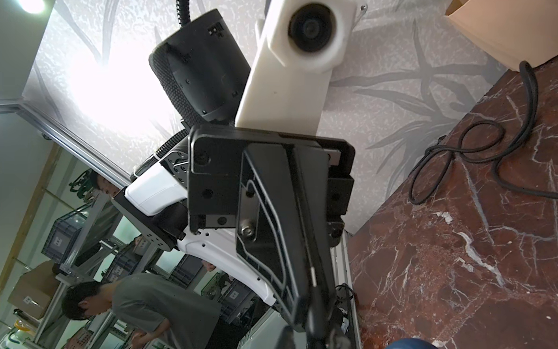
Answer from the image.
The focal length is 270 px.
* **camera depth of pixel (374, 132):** 69cm
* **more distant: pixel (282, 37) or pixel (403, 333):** Pixel (403, 333)
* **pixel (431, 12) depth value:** 59cm
